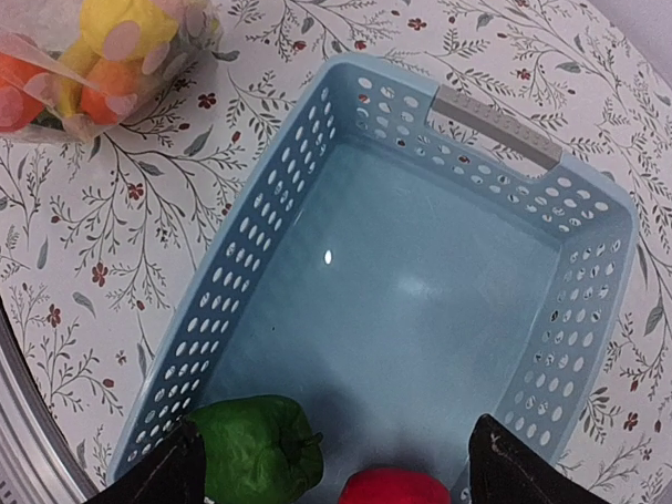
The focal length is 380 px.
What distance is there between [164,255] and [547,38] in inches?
15.95

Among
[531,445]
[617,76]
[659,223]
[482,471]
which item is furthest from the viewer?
[617,76]

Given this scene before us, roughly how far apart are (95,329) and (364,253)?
8.65 inches

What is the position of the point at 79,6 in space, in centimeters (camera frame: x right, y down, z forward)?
(-15.3, -14.6, 15.4)

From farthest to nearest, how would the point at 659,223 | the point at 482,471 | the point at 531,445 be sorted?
the point at 659,223, the point at 531,445, the point at 482,471

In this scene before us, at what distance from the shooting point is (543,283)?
0.812ft

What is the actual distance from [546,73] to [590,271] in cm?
20.0

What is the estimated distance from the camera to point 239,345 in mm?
249

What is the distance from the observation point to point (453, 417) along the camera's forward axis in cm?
23.4

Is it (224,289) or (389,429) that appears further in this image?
(389,429)

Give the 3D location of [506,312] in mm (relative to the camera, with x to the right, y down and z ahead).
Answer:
(120, 43, 245)

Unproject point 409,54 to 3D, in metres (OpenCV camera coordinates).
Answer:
(0.063, -0.169, 0.291)

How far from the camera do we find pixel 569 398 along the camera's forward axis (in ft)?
0.542

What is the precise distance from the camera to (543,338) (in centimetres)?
22.4

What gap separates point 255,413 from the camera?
184 millimetres

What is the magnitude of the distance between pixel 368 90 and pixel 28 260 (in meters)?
0.325

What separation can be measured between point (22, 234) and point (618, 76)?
61.5 centimetres

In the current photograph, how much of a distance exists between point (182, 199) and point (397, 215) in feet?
0.533

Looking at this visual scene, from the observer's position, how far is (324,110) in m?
0.220

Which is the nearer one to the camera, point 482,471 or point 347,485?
point 482,471

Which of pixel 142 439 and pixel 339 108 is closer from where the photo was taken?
pixel 142 439

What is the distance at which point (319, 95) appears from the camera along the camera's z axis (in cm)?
20.1

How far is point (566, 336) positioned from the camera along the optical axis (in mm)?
198
